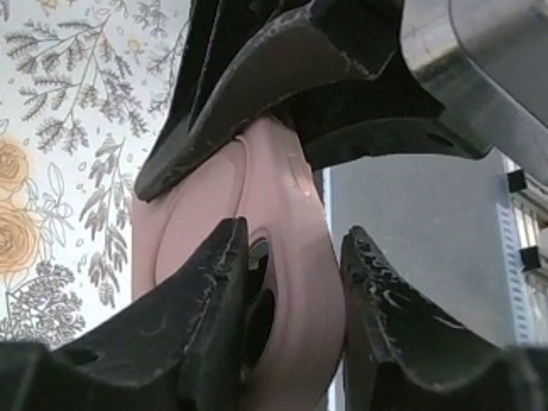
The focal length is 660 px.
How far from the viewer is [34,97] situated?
394 mm

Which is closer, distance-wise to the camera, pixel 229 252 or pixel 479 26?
pixel 479 26

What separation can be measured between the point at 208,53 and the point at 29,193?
0.695ft

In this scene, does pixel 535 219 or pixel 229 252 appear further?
pixel 535 219

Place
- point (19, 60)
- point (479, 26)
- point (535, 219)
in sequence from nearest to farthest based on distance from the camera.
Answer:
point (479, 26) → point (19, 60) → point (535, 219)

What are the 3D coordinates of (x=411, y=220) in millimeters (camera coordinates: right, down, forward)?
(139, 15, 663)

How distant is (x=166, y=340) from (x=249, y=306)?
0.056 meters

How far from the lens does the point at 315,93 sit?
189 mm

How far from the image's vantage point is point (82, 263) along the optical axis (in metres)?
0.387

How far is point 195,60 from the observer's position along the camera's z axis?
22.1 cm

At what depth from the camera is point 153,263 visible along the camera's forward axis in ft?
0.678

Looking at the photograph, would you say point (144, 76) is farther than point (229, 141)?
Yes

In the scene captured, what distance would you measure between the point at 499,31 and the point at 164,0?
45.1 cm

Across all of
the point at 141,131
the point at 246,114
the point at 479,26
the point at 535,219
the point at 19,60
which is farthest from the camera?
the point at 535,219

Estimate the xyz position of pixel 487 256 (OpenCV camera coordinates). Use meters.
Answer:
(0.250, 0.059, 0.767)

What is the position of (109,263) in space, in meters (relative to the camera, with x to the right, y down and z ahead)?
(-0.098, 0.034, 0.401)

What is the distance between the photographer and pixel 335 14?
132mm

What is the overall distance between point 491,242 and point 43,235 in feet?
1.860

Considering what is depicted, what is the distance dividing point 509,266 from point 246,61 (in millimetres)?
718

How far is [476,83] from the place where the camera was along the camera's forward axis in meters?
0.091

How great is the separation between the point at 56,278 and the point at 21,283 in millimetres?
21

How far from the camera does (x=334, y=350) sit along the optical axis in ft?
0.424

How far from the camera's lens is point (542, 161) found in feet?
0.339
